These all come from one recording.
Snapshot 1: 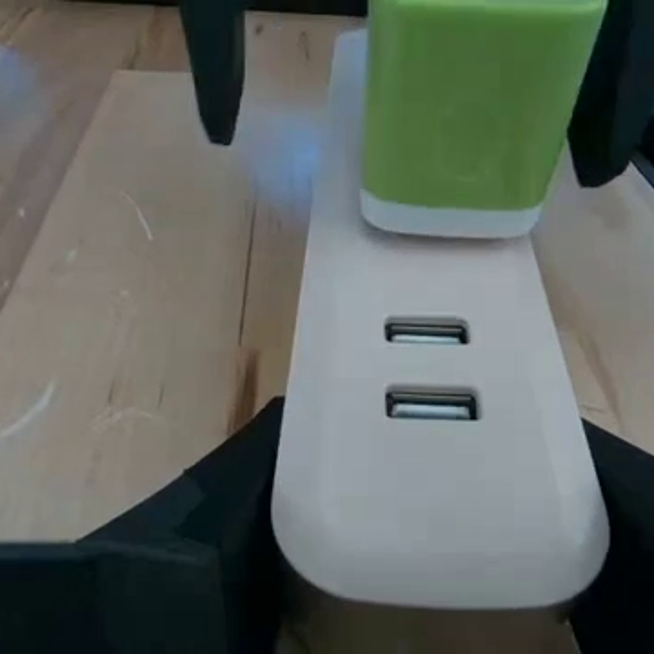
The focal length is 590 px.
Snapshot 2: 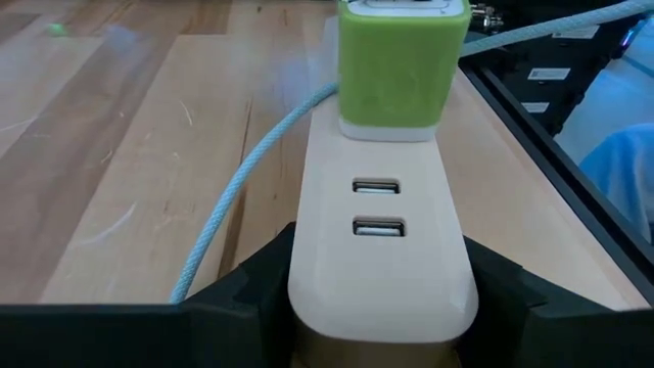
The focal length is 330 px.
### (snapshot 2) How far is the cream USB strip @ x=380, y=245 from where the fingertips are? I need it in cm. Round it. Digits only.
3

